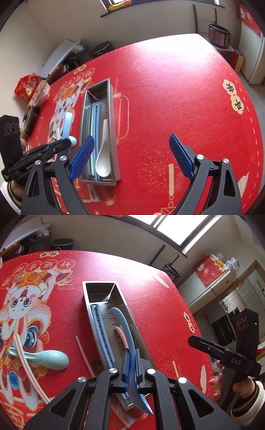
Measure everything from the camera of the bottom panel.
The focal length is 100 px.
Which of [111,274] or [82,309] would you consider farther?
[111,274]

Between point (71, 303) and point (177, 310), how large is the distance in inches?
16.33

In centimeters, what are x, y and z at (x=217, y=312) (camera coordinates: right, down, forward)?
(275.9, -41.6, 239.6)

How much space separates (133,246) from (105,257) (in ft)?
2.891

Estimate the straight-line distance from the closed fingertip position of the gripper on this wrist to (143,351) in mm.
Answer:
82

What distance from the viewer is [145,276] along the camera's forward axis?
0.446m

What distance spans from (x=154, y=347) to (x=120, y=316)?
0.581ft

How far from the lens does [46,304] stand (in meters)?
0.179

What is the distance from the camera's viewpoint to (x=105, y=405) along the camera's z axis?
0.044 metres

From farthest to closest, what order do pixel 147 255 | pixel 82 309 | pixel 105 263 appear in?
pixel 147 255 → pixel 105 263 → pixel 82 309

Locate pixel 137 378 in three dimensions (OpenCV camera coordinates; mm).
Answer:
(5, 44, 77)

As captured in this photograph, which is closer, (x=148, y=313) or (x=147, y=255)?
(x=148, y=313)

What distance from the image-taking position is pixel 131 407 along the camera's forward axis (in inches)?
5.15

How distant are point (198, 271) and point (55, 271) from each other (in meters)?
1.907

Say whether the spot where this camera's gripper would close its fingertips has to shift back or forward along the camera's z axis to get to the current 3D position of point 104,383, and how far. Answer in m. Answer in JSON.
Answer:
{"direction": "back", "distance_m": 0.068}

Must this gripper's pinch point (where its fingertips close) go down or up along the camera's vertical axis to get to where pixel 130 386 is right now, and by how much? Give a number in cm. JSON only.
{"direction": "down", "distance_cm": 3.3}

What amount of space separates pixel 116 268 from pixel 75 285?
204mm

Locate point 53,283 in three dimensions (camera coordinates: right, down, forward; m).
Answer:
(-0.222, -0.118, 0.211)

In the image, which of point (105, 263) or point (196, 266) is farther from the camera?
point (196, 266)

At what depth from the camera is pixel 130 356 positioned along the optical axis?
10.9cm

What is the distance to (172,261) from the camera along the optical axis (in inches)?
50.88

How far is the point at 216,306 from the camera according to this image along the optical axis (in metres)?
2.396

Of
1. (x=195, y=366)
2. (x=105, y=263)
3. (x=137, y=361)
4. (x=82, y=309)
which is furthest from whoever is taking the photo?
(x=105, y=263)

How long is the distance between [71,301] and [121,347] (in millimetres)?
166

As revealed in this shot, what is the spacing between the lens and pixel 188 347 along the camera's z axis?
13.48 inches

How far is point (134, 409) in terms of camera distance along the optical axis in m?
0.163

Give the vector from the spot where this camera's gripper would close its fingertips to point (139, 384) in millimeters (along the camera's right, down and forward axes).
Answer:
(6, 11, -62)
